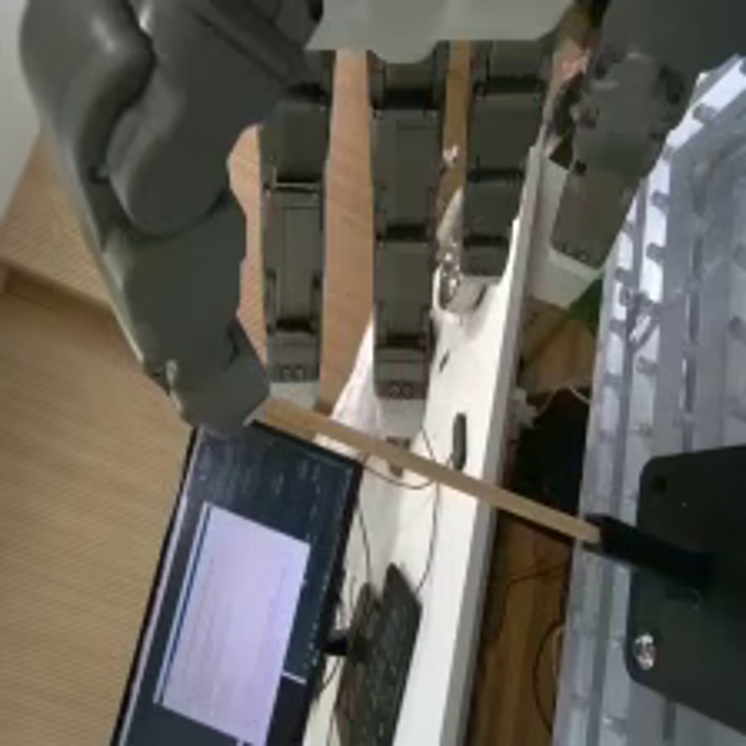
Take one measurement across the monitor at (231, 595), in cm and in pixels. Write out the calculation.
Physical size ≈ 32.6 cm
Edges: (159, 577), (333, 622)
Size in pixels = √((333 - 159)² + (622 - 577)²) = 180 px
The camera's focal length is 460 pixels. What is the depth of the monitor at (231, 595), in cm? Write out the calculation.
Distance = focal length · physical size / size in pixels = 460 · 32.6 / 180 = 83.3 cm
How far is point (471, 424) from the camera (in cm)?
62.3
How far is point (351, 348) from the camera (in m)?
2.53
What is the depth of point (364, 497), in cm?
113.0
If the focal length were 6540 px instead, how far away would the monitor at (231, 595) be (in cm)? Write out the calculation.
Distance = focal length · physical size / size in pixels = 6540 · 32.6 / 180 = 1184.5 cm
